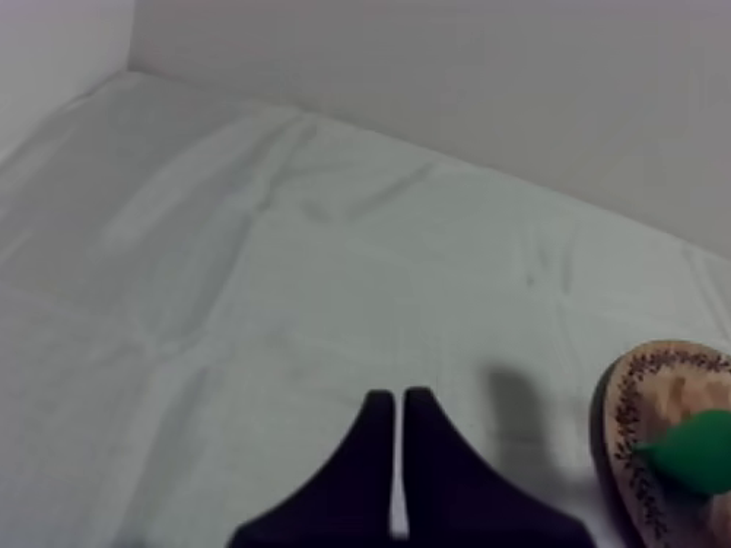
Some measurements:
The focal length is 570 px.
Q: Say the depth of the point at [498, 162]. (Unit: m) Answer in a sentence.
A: I'd estimate 0.687 m.
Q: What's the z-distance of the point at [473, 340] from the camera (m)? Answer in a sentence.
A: The camera is 0.433 m from the point at [473, 340].
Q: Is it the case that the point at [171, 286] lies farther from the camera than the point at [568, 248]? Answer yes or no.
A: no
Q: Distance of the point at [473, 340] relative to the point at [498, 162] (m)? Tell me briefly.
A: Looks like 0.329 m.
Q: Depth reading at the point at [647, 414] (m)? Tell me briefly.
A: 0.396 m from the camera.
